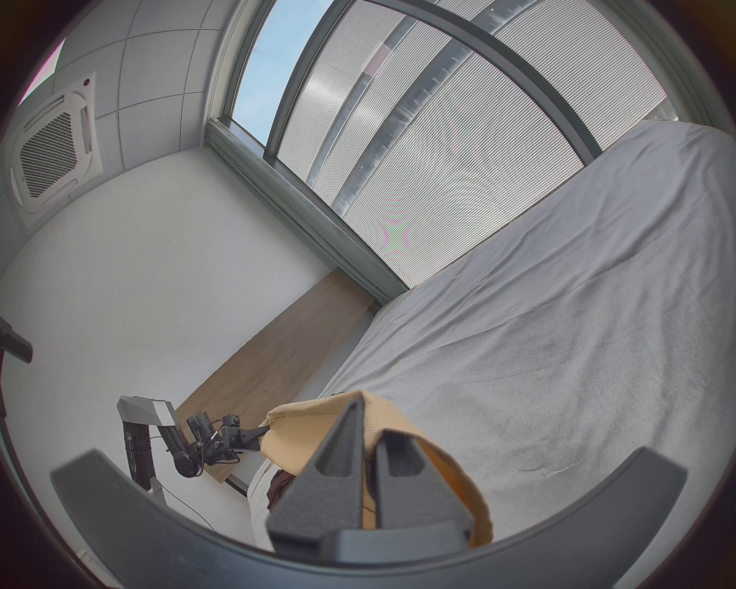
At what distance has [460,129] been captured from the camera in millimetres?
778

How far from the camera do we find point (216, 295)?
1.024 metres

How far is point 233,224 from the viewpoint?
1.285 m

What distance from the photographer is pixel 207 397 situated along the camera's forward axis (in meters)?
0.744

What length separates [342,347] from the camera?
1.269 metres

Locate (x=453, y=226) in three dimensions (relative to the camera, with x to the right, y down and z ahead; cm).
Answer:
(50.5, -39.9, 108.2)

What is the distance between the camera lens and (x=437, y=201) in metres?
1.049

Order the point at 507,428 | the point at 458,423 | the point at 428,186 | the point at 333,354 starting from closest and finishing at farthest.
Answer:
the point at 507,428 → the point at 458,423 → the point at 428,186 → the point at 333,354

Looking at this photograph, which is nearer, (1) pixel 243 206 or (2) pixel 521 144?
(2) pixel 521 144

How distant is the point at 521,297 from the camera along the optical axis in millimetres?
401

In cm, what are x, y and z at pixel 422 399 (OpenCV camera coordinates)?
(12.8, 24.4, 42.3)

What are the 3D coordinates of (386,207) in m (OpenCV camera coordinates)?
(0.127, -0.562, 1.227)

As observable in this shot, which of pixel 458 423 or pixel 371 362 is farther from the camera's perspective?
pixel 371 362

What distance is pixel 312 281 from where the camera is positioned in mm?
1458

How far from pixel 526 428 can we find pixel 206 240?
1.712 meters

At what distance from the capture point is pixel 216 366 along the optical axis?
2.831ft

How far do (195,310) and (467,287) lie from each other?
1376mm

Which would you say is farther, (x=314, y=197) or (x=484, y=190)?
(x=314, y=197)

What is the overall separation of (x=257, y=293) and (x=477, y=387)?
126.8cm

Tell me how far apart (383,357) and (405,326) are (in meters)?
0.175

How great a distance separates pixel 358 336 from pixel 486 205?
3.744ft

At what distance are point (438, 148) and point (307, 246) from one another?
118.0cm

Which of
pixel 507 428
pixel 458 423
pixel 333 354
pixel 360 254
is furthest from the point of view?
pixel 360 254
